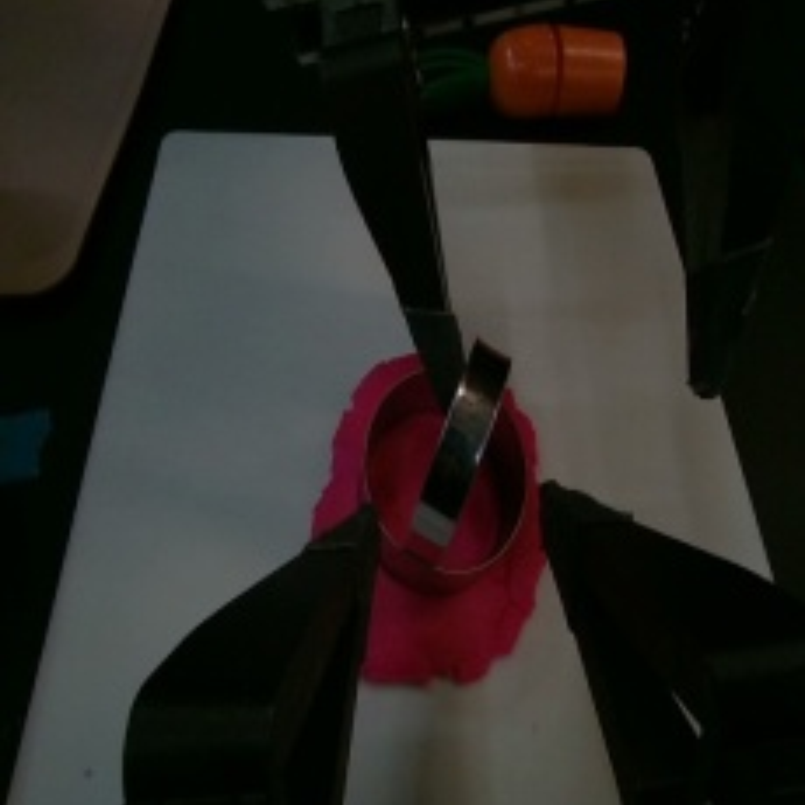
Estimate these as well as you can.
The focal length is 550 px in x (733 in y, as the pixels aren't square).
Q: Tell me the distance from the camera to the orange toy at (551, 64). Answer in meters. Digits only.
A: 0.293
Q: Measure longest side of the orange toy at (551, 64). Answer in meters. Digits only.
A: 0.073
